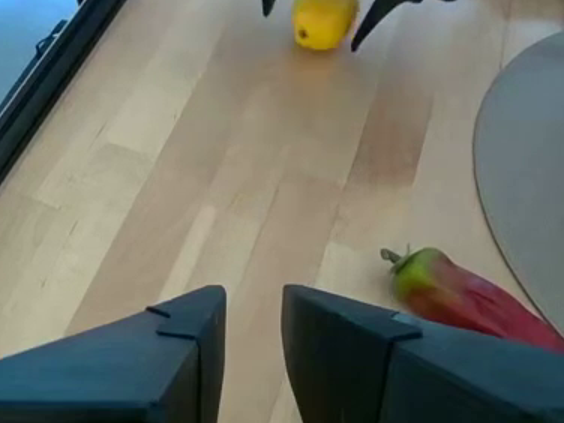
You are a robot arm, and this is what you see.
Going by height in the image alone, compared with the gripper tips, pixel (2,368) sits lower.
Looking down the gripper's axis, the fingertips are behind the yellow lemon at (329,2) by 0.341 m.
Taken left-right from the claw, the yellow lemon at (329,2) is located 0.086 m right.
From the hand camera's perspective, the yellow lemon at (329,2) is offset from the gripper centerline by 0.094 m up.
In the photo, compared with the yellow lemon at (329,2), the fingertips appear lower.
